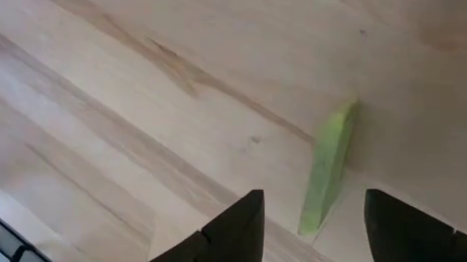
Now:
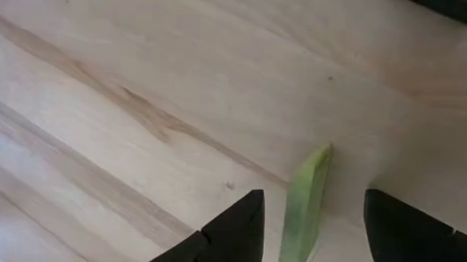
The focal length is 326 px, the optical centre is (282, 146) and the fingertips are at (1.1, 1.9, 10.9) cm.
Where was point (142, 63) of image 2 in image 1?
[173, 16]
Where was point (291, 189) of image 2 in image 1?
[316, 143]
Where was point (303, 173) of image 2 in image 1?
[329, 129]
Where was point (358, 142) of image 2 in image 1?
[386, 96]
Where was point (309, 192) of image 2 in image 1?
[334, 147]
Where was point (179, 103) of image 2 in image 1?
[208, 57]
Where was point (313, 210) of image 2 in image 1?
[337, 165]
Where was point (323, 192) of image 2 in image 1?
[348, 148]
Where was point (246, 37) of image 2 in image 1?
out of view
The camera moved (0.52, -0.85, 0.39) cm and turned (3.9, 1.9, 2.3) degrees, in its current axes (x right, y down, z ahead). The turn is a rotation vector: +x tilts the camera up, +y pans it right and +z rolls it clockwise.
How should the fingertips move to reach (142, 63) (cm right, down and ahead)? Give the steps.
In image 1: (173, 16)
Lens distortion: small
Corrected for the turn = (173, 16) rotated by (-3.9, -1.9, -2.3) degrees = (159, 44)
Shift in y = 44 - 63 = -19 px
Pixels from centre = 44 - 146 = -102 px
Depth = (focal length * move down - pixels from centre * move ahead) / shift = (326 * (-0.85) - (-102) * 0.39) / (-19) = (-277.1 - (-39.78)) / (-19) = -237.32 / (-19) = 12.5 cm
Right of the camera = (x - centre x) * depth / focal length = (142 - 282) * 12.5 / 326 = -5.4 cm
Down from the camera = (y - centre y) * depth / focal length = (63 - 146) * 12.5 / 326 = -3.2 cm
Offset = (right, down, depth) - fingertips = (-5.4, -3.2, 12.5) - (1.1, 1.9, 10.9) = (-6.5, -5.1, 1.6) cm
Between the fingers? no
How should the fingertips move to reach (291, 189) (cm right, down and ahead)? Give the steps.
In image 1: (316, 143)
Lens distortion: small
Corrected for the turn = (316, 143) rotated by (-3.9, -1.9, -2.3) degrees = (305, 164)
Shift in y = 164 - 189 = -25 px
Pixels from centre = 164 - 146 = 18 px
Depth = (focal length * move down - pixels from centre * move ahead) / shift = (326 * (-0.85) - 18 * 0.39) / (-25) = (-277.1 - 7.02) / (-25) = -284.12 / (-25) = 11.4 cm
Right of the camera = (x - centre x) * depth / focal length = (291 - 282) * 11.4 / 326 = 0.3 cm
Down from the camera = (y - centre y) * depth / focal length = (189 - 146) * 11.4 / 326 = 1.5 cm
Offset = (right, down, depth) - fingertips = (0.3, 1.5, 11.4) - (1.1, 1.9, 10.9) = (-0.8, -0.4, 0.5) cm
Between the fingers? maybe
